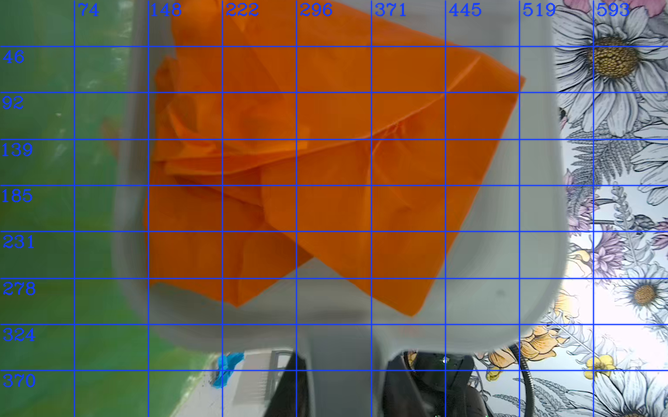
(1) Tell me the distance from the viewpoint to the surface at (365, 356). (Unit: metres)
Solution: Roughly 0.080 m
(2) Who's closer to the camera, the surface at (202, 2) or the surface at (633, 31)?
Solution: The surface at (202, 2)
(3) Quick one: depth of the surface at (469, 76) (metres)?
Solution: Roughly 0.075 m
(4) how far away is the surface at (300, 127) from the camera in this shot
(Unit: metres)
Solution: Roughly 0.070 m
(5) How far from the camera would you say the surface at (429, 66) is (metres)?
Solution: Roughly 0.073 m
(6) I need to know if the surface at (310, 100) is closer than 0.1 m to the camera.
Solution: Yes
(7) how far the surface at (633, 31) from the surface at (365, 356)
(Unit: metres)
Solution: Roughly 0.852 m
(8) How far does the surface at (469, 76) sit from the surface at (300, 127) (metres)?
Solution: Roughly 0.047 m
